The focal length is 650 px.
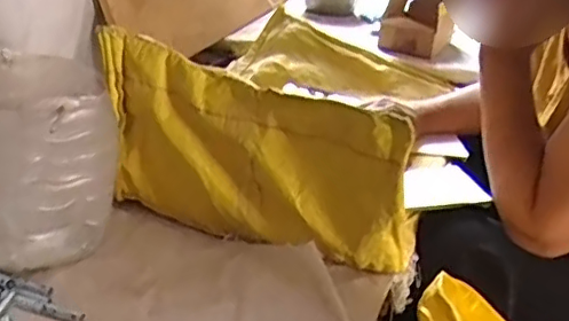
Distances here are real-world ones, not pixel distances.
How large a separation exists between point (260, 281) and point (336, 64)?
0.574 meters

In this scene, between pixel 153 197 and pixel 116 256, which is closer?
pixel 116 256

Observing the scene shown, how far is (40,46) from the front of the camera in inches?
31.42

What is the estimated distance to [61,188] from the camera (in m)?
0.592

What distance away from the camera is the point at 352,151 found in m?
0.578

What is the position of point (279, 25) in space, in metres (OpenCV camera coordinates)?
(-0.008, -0.232, 1.109)

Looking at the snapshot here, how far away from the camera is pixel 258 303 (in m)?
0.598

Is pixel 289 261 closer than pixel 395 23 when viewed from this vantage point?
Yes

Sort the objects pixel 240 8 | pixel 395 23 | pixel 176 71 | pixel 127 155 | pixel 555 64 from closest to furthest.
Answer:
pixel 176 71 < pixel 127 155 < pixel 555 64 < pixel 395 23 < pixel 240 8

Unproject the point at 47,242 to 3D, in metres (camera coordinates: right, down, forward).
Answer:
(-0.224, 0.078, 0.600)

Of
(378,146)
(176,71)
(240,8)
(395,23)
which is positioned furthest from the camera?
(240,8)

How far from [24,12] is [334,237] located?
467 millimetres

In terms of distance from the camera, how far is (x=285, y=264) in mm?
626

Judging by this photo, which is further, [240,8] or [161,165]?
[240,8]

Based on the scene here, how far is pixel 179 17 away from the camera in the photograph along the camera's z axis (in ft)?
3.417

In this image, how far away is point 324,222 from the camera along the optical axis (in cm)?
62.5

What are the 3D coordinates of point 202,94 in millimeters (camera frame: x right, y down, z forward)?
(-79, -63, 616)

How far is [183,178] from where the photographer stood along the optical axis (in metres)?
0.664

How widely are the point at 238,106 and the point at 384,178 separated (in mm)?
153

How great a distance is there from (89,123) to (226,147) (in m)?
0.131

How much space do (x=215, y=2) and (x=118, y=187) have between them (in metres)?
0.522

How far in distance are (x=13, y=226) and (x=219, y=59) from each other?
0.658 m

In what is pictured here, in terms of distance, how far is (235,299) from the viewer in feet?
1.976
